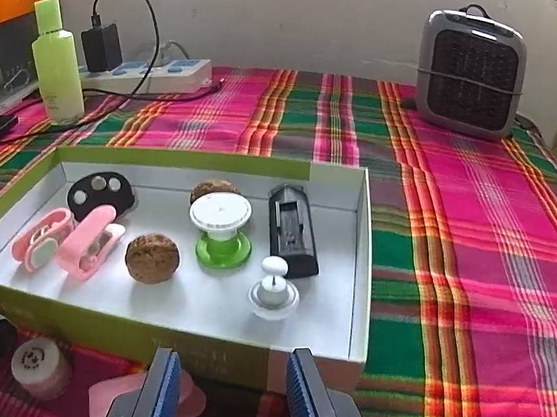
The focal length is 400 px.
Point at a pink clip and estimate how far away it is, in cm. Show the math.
Location: (88, 246)
Edges: (67, 272), (116, 213)
Size in pixels = √((116 − 67)² + (272 − 213)²) = 77 px
Physical size ≈ 4.6 cm
Depth = focal length × physical size / size in pixels = 400 × 4.6 / 77 = 23.9 cm
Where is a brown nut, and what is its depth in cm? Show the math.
Location: (152, 255)
Edges: (126, 264), (179, 253)
Size in pixels = √((179 − 126)² + (264 − 253)²) = 54 px
Physical size ≈ 2.9 cm
Depth = focal length × physical size / size in pixels = 400 × 2.9 / 54 = 21.5 cm
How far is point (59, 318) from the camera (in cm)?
17.6
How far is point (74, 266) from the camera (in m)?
0.213
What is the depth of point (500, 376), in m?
0.161
